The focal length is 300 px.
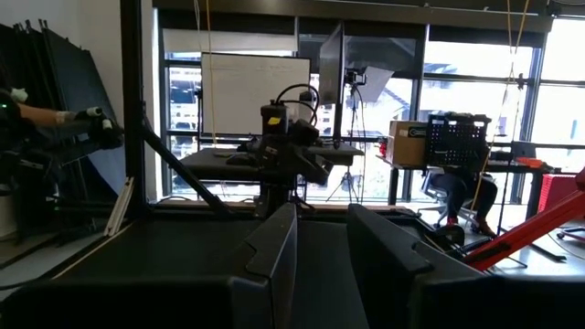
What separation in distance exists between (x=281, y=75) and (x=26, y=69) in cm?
219.8

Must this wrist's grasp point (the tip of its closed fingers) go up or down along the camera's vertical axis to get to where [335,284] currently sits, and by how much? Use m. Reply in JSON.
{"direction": "down", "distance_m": 0.178}

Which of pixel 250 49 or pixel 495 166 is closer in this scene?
pixel 495 166

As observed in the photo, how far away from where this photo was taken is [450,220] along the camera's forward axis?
10.163ft

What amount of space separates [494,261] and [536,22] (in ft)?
14.335

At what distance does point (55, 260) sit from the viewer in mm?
2240

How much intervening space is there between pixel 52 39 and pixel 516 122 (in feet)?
16.093

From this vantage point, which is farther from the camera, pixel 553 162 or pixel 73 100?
pixel 553 162

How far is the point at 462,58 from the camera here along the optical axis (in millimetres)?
3514

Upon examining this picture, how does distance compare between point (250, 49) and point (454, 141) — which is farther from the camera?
point (250, 49)

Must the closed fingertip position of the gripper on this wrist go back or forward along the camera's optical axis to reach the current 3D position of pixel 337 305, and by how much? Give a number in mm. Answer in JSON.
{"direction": "forward", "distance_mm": 326}

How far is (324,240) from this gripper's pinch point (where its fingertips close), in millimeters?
574

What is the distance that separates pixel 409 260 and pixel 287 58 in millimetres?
3364

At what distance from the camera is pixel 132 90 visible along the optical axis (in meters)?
0.692

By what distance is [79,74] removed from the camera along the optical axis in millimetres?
2764

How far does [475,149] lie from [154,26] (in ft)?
11.693

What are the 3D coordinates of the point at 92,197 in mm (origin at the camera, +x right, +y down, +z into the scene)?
(-1900, 297, 2711)

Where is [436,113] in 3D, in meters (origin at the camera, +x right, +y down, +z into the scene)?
(1.094, -0.412, 2.345)

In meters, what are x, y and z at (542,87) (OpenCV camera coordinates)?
(2.960, -0.953, 3.564)

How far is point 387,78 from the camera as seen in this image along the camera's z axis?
121.52 inches

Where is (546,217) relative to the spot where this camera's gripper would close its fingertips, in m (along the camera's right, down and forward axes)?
(0.280, 0.042, 0.235)

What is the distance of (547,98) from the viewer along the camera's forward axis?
11.765 feet

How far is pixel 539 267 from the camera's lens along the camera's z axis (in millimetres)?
2450

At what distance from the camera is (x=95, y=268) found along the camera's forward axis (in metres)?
0.506

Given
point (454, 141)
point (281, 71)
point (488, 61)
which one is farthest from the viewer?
point (488, 61)

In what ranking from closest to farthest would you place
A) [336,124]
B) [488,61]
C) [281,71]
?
[336,124], [281,71], [488,61]

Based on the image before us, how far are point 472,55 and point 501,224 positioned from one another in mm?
1986
